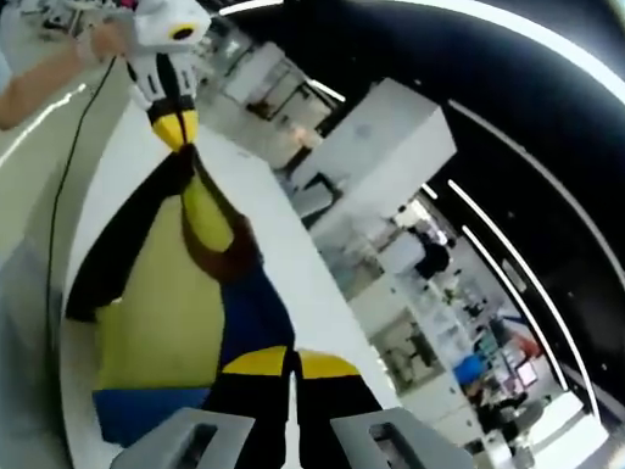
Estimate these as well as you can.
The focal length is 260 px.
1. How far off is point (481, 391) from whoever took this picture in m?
Close to 1.67 m.
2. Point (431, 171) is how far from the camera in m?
Point (431, 171) sits about 3.35 m away.
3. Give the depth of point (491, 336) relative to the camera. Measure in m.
Close to 4.29 m.
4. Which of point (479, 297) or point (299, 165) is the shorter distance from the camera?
Point (299, 165) sits closer.
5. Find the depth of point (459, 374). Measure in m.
Roughly 1.86 m.
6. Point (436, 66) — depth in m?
I'd say 2.72 m.
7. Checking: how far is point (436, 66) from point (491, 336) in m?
That's roughly 5.20 m.
